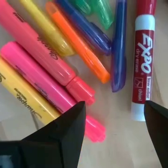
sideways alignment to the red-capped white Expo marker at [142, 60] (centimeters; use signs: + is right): 2.4
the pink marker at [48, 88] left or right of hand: left
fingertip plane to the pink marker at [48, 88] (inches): 1.1
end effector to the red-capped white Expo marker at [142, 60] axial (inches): 1.4
